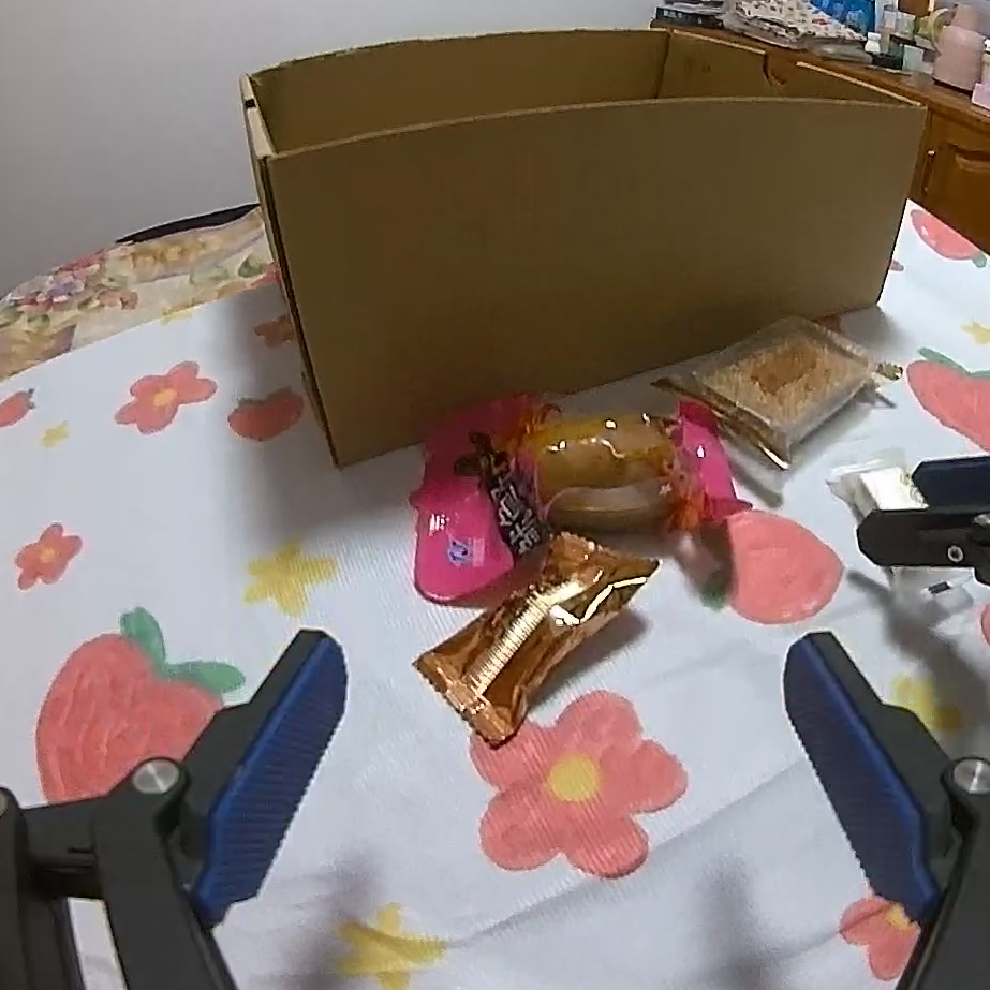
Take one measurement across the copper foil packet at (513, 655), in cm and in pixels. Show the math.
True size ≈ 6.7 cm
Edge pixels: (453, 709), (625, 556)
Size in the image = √((625 − 453)² + (709 − 556)²) = 230 px
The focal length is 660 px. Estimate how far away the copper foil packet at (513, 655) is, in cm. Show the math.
Distance from the camera = focal length × true size / size in the image = 660 × 6.7 / 230 = 19.2 cm
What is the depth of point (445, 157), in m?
0.181
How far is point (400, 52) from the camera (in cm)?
34.2
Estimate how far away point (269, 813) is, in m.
0.077
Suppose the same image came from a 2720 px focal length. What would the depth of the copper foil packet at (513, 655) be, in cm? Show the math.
Distance from the camera = focal length × true size / size in the image = 2720 × 6.7 / 230 = 79.2 cm
